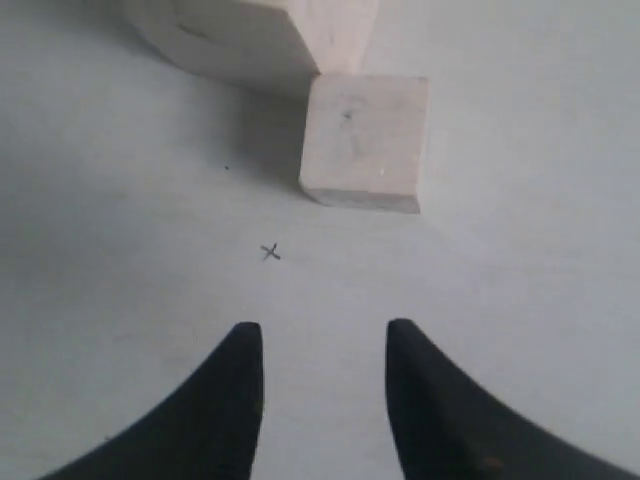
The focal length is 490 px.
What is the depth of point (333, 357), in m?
0.196
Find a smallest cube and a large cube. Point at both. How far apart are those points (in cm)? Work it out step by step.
Smallest cube: pixel (365, 137), depth ≈ 16.4 cm
Large cube: pixel (270, 45), depth ≈ 15.9 cm
Gap in the image plane ≈ 4.2 cm
Depth gap = 16.4 - 15.9 = 0.5 cm
Total distance = sqrt(gap in the image plane^2 + depth gap^2) = sqrt(4.2^2 + 0.5^2) = 4.2 cm
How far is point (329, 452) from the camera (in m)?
0.191
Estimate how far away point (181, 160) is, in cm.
22.6
